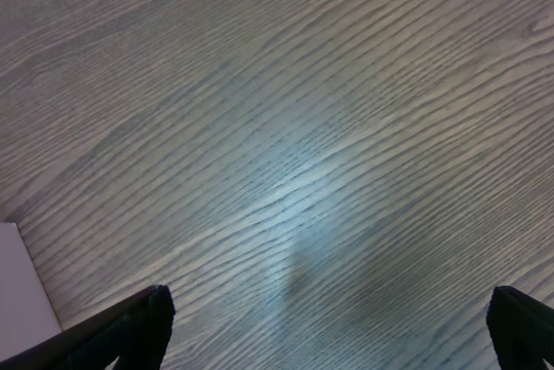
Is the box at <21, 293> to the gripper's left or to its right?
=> Left
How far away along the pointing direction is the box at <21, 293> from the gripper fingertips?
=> 4.6in
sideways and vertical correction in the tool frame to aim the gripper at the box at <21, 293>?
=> 8.9in to the left, 4.1in down
